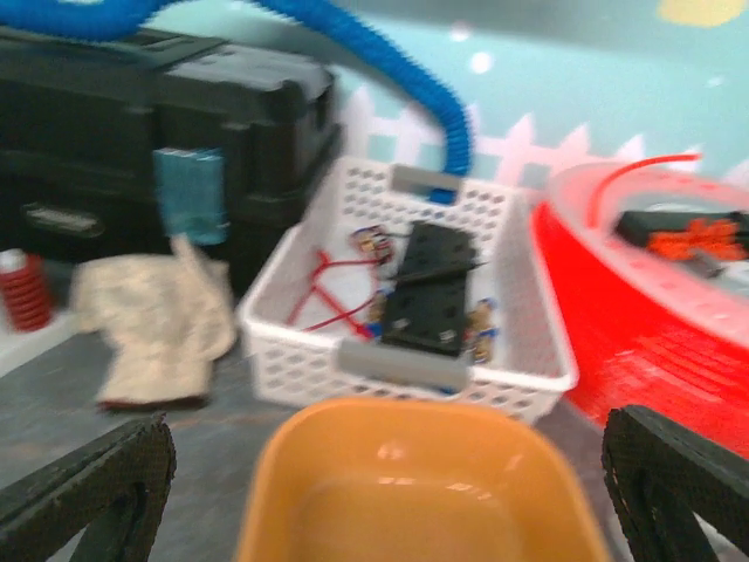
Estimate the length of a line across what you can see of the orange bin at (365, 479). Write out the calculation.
Physical span: about 16.1 cm
Opposite edges: (254, 480), (576, 480)
Span in the image = 576 - 254 = 322 px
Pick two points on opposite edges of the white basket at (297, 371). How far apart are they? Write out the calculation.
Physical span: about 20.9 cm
Opposite edges: (258, 277), (555, 299)
Span in the image = sqrt((555 - 258)^2 + (299 - 277)^2) = 298 px
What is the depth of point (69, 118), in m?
0.32
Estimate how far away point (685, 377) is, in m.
0.28
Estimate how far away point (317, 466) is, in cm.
26.1
